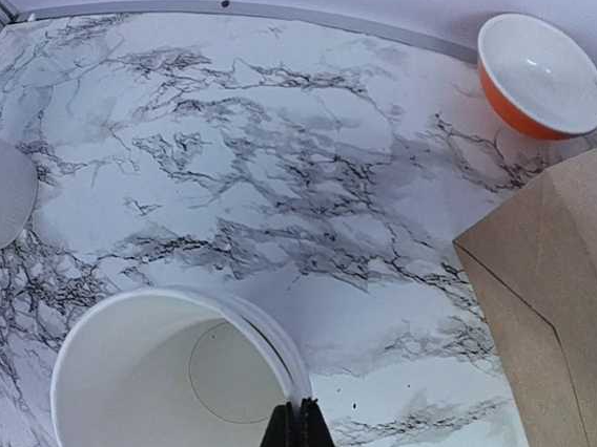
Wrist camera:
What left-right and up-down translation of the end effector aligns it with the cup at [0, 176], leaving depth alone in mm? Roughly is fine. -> Left: 255 mm, then up: 28 mm
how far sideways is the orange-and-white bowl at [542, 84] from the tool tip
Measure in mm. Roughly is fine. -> Right: 214 mm
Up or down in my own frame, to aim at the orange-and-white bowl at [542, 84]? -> Up
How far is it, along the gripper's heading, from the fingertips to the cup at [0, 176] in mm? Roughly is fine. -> 182 mm
